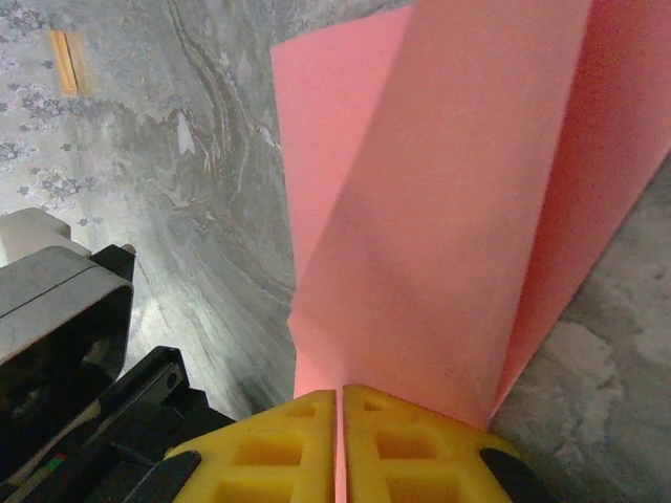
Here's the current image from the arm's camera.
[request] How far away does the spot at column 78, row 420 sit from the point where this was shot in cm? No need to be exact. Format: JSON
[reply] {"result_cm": 13}
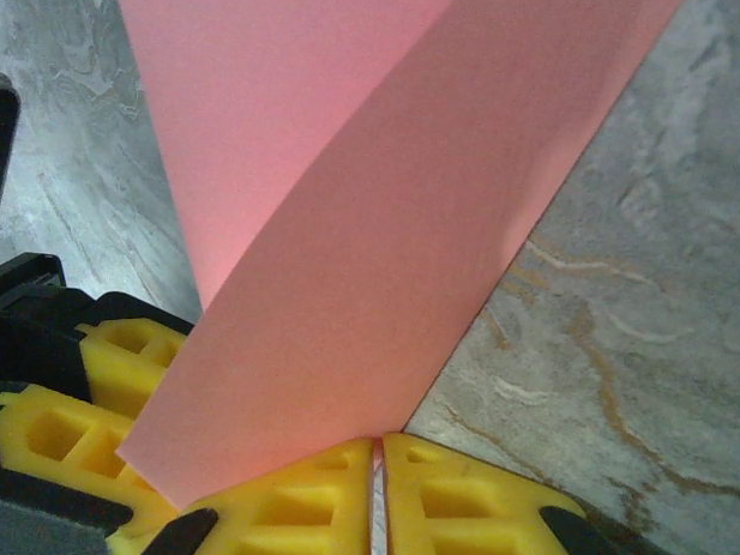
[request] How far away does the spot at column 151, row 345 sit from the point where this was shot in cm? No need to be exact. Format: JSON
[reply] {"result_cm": 12}
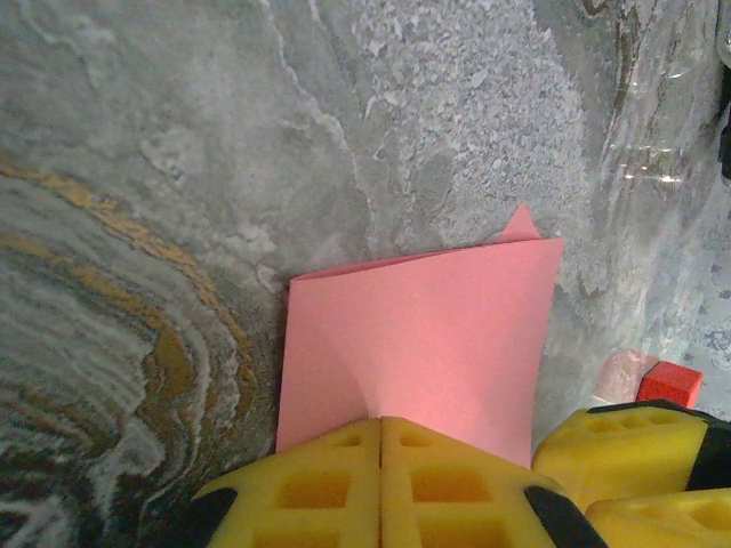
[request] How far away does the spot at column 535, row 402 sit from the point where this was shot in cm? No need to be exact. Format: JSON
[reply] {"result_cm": 16}
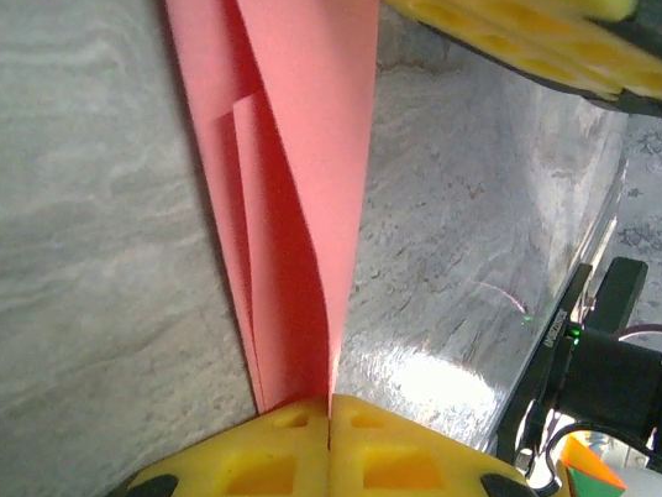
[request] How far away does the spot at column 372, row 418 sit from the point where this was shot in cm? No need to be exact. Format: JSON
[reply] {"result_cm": 8}
